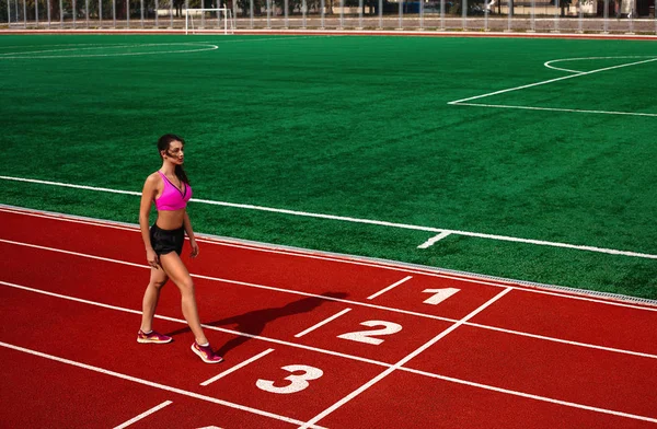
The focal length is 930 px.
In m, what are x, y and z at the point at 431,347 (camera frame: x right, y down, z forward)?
(0.83, 1.06, 7.44)

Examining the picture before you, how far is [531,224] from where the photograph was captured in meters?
11.4

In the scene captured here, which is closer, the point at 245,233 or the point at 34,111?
the point at 245,233

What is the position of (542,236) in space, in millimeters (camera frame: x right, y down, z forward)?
(2501, 262, 10867)

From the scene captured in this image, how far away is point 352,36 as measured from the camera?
5888cm

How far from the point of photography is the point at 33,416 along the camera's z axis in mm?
6242

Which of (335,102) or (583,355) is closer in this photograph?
(583,355)

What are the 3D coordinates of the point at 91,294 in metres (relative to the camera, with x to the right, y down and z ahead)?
(-2.26, 0.77, 8.85)

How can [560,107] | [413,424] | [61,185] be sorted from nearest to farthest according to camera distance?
1. [413,424]
2. [61,185]
3. [560,107]

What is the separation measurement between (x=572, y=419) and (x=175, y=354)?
308 cm

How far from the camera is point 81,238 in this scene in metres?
10.9

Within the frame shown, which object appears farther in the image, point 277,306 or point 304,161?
point 304,161

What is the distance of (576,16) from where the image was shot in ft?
189

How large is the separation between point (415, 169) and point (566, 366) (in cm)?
805

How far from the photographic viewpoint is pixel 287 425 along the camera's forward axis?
240 inches

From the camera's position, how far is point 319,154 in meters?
16.2

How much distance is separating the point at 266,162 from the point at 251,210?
133 inches

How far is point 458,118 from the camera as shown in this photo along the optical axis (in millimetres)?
20172

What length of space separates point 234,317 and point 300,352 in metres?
1.08

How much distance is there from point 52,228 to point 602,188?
7.62 meters

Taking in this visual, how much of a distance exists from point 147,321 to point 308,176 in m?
7.15

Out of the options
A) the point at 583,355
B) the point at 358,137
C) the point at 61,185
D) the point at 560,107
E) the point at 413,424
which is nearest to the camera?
the point at 413,424

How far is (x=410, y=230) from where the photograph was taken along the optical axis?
441 inches
